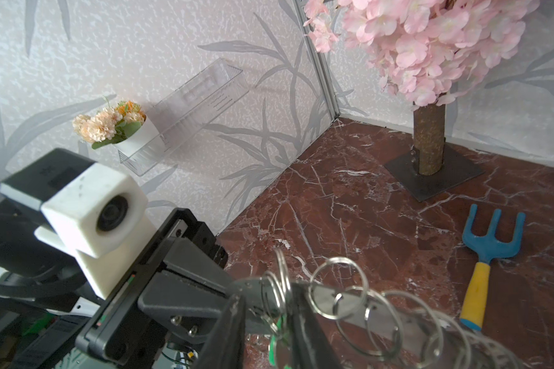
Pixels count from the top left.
In your own frame, how far and which ways do you need to move to touch the matt yellow handle? Use centimetres.
Answer:
Right: 33 cm, then down: 23 cm, then forward: 16 cm
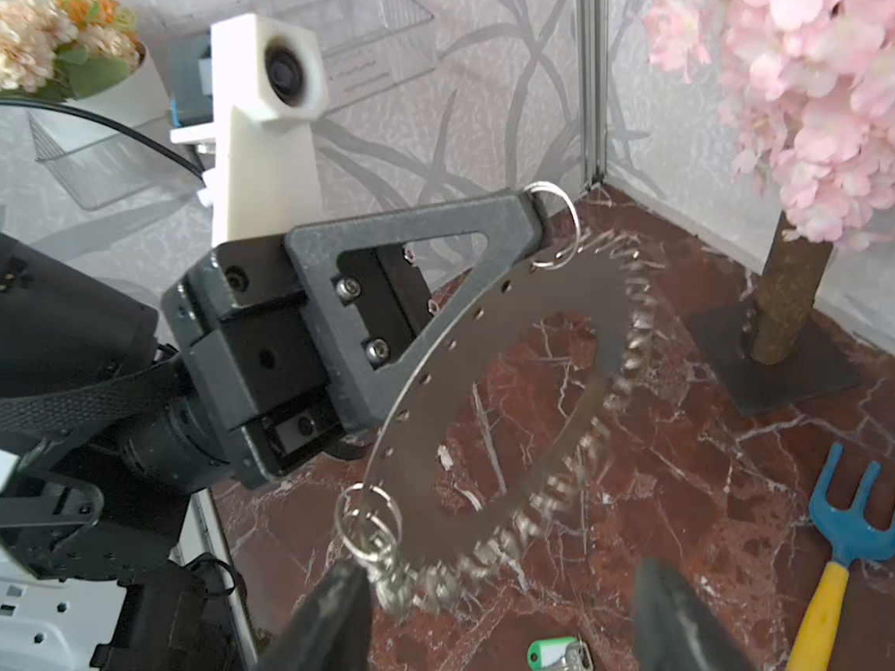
In your own frame, how far and which ways do you need to move to touch the silver key? Use centimetres.
Answer:
Right: 6 cm, then down: 39 cm, then forward: 20 cm
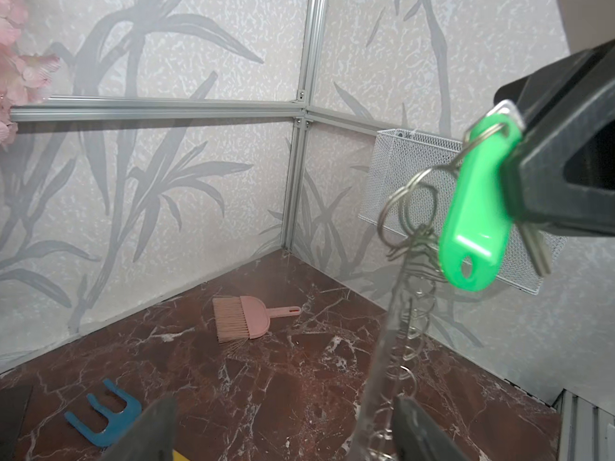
In your own frame, how far and which ways do you need to move to touch the green-tagged key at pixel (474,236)? Use centimetres.
Answer:
Right: 5 cm, then up: 5 cm, then forward: 1 cm
